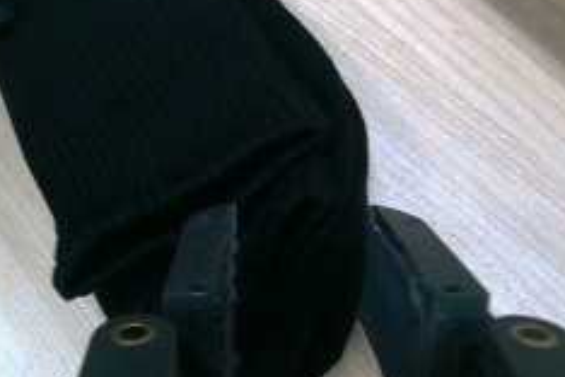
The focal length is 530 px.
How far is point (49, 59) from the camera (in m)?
0.144
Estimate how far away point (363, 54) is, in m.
0.150
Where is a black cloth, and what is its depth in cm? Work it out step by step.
Pixel: (182, 109)
Edges: (51, 208), (353, 100)
Apparent size = sqrt((353 - 51)^2 + (208 - 100)^2) = 321 px
Physical size ≈ 7.9 cm
Depth = focal length * physical size / apparent size = 530 * 7.9 / 321 = 13.0 cm
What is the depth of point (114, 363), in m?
0.063
